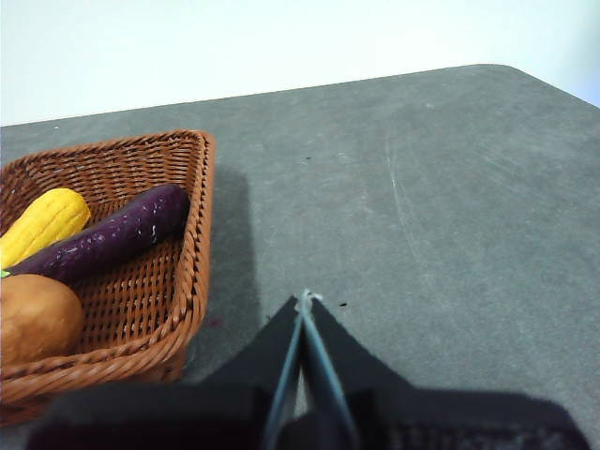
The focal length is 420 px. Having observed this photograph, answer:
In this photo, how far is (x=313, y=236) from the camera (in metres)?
0.36

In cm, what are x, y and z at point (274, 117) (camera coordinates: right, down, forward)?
(-4.8, -15.4, 61.3)

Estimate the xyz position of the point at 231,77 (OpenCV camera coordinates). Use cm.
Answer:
(-12.5, -23.9, 69.1)

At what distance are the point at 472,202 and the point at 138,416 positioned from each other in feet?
1.24

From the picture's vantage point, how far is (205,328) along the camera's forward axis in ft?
0.93

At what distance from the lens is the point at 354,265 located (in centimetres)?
32.6

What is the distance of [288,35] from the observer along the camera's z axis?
2.190 ft

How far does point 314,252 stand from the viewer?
0.34 meters

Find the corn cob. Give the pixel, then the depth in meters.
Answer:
(42, 223), 0.319 meters

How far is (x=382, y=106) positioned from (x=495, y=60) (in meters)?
0.27

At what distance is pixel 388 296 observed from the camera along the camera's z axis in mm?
296

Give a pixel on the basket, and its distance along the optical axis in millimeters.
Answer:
[191,245], 256 millimeters

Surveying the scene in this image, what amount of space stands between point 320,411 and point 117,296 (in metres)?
0.25

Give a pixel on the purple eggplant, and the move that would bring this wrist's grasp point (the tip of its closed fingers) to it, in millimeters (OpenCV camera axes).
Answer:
(109, 243), offset (-138, -12, 162)

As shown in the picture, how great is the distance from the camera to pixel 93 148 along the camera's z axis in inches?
15.71

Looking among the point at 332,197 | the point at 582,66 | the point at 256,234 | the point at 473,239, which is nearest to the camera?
the point at 473,239

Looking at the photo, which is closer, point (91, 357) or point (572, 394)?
point (91, 357)

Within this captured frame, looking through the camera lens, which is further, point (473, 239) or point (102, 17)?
point (102, 17)

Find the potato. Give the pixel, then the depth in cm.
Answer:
(33, 318), 22.1 cm

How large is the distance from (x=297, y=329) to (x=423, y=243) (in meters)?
0.26

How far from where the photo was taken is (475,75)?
2.300 ft
